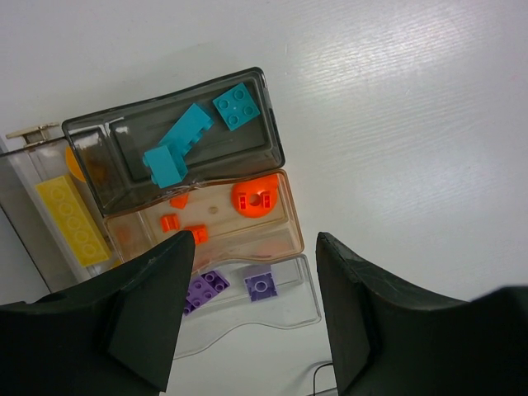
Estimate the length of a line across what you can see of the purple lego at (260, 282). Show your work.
Actual size ≈ 3.0 cm
Edge pixels: (246, 286), (272, 279)
Size in the image = √((272 - 246)² + (286 - 279)²) = 27 px
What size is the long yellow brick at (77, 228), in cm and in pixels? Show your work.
Actual size ≈ 9.5 cm
Edge pixels: (51, 179), (96, 263)
Size in the image = √((96 - 51)² + (263 - 179)²) = 95 px
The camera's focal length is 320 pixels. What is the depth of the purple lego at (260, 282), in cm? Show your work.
Depth = focal length · actual size / size in the image = 320 · 3.0 / 27 = 35.6 cm
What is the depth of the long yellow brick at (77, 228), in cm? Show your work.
Depth = focal length · actual size / size in the image = 320 · 9.5 / 95 = 32.0 cm
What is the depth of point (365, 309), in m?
0.075
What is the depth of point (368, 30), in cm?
29.2
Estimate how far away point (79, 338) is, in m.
0.061
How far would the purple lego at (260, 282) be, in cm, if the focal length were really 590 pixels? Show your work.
Depth = focal length · actual size / size in the image = 590 · 3.0 / 27 = 65.6 cm
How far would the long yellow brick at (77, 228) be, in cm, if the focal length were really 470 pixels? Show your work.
Depth = focal length · actual size / size in the image = 470 · 9.5 / 95 = 47.0 cm
